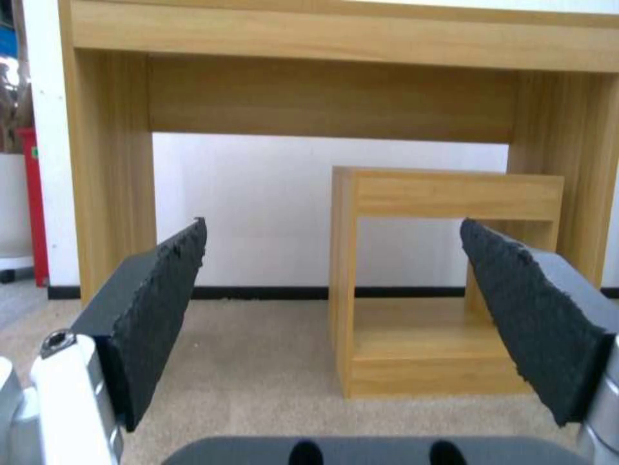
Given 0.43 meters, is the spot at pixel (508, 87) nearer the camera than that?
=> No
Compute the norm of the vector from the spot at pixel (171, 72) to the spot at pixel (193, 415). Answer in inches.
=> I'd say 30.7 inches.
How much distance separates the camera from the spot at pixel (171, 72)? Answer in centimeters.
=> Its depth is about 100.7 centimeters.
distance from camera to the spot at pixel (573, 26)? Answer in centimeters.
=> 70.6 centimeters, roughly.
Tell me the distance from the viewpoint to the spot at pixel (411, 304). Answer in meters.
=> 1.122 meters from the camera.
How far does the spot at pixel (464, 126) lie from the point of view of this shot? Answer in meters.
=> Roughly 1.060 meters.
